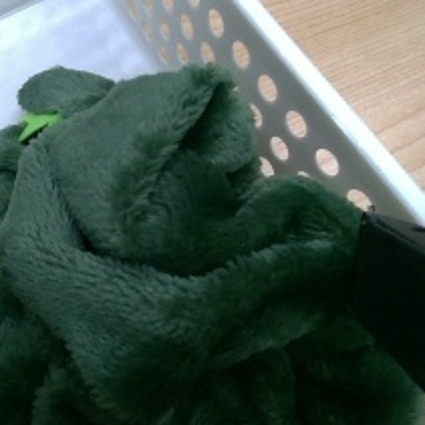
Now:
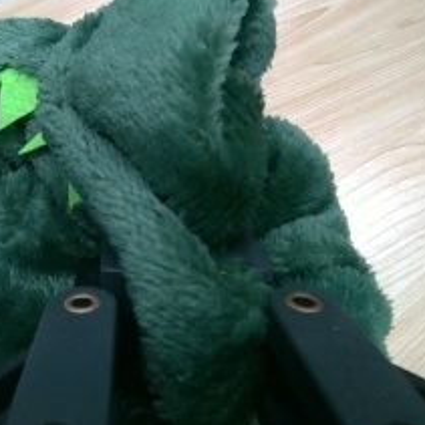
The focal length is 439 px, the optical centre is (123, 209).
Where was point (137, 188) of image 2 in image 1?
moved
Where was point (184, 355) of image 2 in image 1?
moved
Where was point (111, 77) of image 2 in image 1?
moved
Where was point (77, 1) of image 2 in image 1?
out of view
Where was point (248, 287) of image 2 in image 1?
on the gripper
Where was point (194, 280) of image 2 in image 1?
moved
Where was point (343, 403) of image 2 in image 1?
on the gripper
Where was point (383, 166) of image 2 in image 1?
out of view
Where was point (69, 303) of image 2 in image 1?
on the gripper
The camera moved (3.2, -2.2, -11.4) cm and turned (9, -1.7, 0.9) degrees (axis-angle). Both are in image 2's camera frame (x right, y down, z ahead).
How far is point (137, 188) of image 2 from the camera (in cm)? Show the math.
In image 1: it moved, so can't triangulate
Depth by eye ≈ 8.1 cm
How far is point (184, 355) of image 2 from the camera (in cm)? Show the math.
In image 1: it moved, so can't triangulate
Depth by eye ≈ 7.3 cm
